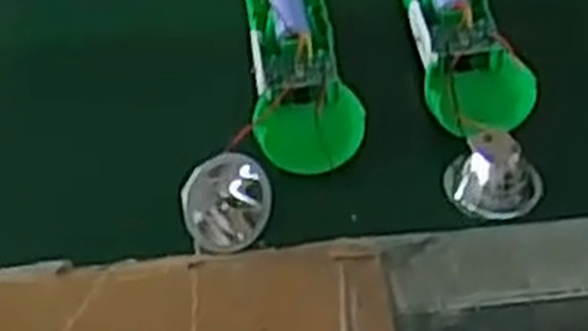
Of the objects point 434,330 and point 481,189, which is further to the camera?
point 481,189

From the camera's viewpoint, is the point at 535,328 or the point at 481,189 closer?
the point at 535,328

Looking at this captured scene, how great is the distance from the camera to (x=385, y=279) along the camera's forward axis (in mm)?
444

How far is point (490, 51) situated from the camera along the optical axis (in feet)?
1.680

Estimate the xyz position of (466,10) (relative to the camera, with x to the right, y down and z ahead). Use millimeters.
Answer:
(81, -72, 519)

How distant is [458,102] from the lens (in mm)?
513

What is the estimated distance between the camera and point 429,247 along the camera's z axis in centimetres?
45.6

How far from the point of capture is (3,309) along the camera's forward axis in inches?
17.29

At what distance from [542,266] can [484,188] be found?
0.047m

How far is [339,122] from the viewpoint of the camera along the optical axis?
49.5 cm

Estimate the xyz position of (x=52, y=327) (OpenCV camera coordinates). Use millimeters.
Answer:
(-97, 65, 435)

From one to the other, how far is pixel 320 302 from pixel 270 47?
141 mm

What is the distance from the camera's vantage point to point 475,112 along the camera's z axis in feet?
1.675

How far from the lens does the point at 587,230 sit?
1.488 feet

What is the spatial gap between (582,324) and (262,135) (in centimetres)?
15.7

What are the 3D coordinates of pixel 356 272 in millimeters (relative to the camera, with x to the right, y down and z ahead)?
(25, 43, 444)

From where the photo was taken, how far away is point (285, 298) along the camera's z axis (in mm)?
440

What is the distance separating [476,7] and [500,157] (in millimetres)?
89

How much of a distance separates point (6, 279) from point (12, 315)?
0.020 meters

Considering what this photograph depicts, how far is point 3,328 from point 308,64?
18.2cm

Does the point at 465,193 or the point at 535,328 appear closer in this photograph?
the point at 535,328
